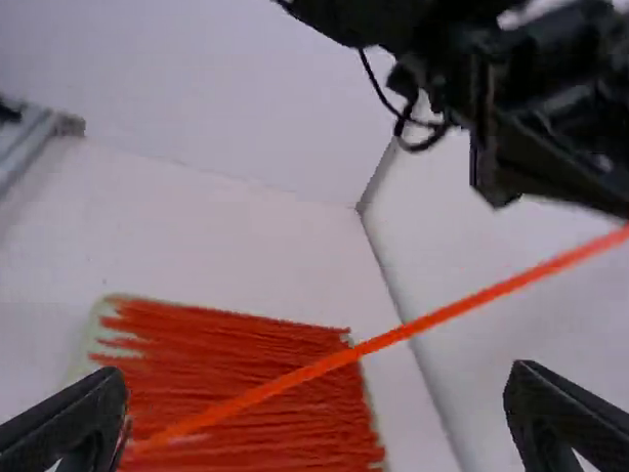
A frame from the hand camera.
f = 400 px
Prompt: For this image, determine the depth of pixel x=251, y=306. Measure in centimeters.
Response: Its depth is about 61.8 cm.

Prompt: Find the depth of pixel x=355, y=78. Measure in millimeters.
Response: I'd say 818 mm.

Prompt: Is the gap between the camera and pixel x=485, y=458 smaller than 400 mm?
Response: nope

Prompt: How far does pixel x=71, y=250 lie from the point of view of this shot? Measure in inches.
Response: Somewhere near 22.2 in.

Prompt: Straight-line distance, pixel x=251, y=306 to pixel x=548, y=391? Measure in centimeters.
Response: That's roughly 56.4 cm.

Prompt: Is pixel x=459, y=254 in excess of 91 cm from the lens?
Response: nope

